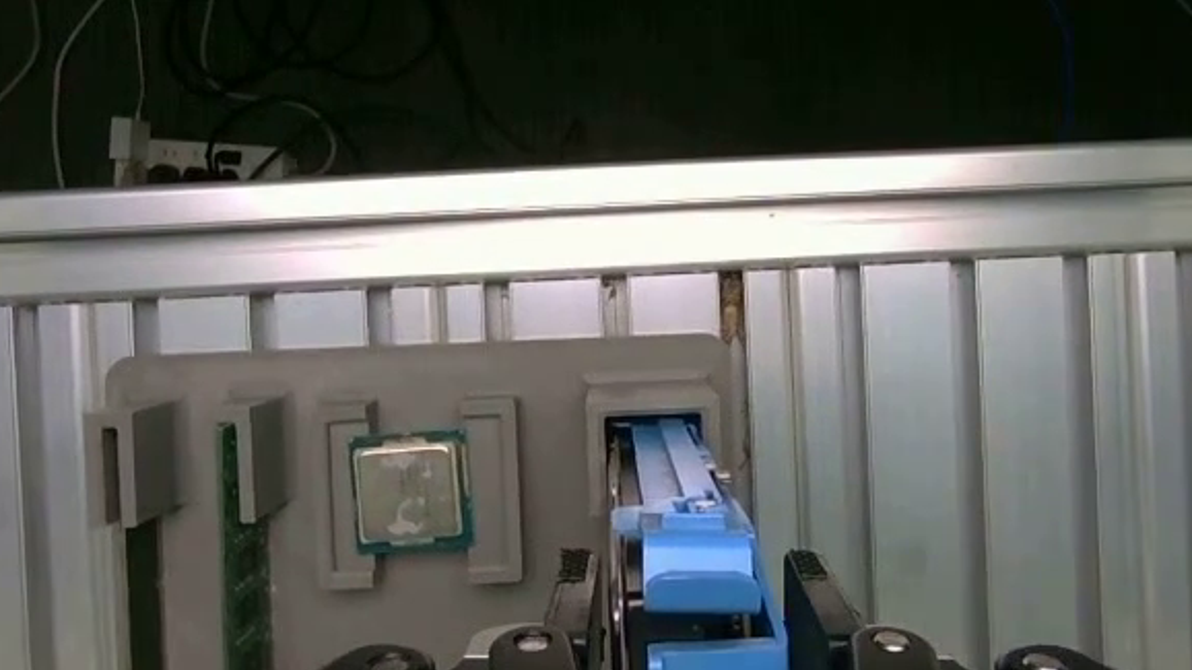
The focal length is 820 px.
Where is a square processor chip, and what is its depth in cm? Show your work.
Position in the image: (413, 489)
Edge pixels: (353, 496), (466, 488)
Size in the image = sqrt((466 - 353)**2 + (496 - 488)**2) = 113 px
Actual size ~ 3.6 cm
Depth = focal length * actual size / size in the image = 820 * 3.6 / 113 = 26.1 cm
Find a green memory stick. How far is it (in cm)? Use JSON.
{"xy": [244, 570], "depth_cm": 25.2}
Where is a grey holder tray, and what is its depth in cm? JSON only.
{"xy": [194, 384], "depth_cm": 26.7}
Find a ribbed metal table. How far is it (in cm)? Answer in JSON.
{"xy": [976, 423], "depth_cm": 28.2}
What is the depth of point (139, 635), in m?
0.26
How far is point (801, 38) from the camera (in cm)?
111.5
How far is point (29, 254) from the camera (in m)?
0.27
